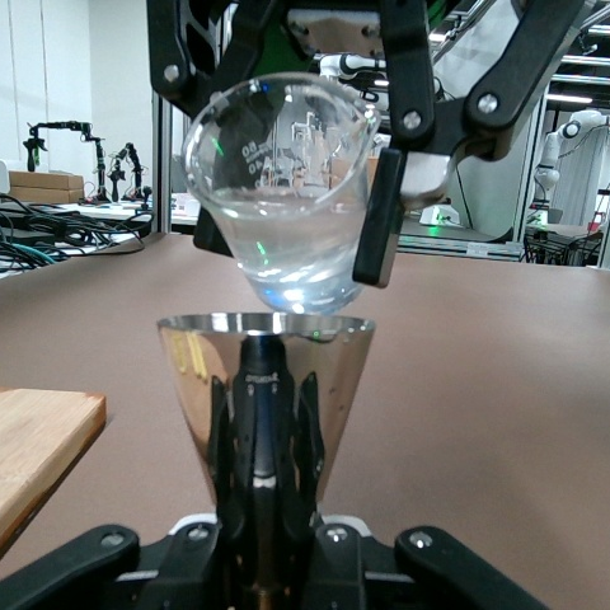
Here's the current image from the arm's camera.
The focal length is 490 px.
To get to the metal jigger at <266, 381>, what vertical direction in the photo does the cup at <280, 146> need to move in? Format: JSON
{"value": "down"}
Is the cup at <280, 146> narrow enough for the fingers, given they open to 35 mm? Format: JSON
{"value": false}
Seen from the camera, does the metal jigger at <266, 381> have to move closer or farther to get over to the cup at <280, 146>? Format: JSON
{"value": "farther"}
